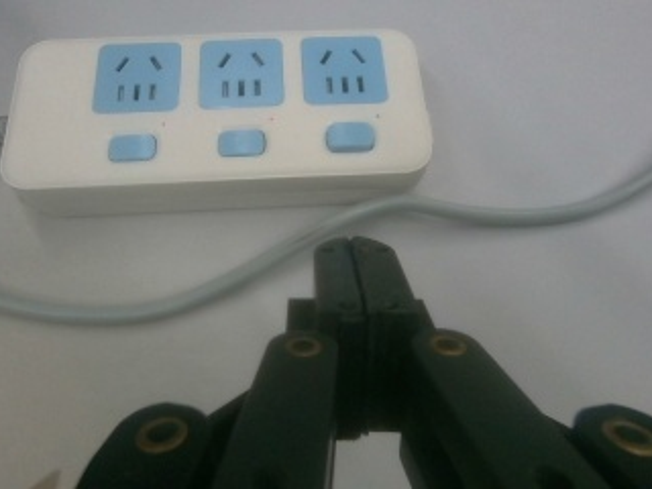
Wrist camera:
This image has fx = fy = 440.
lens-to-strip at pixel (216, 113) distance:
174 mm
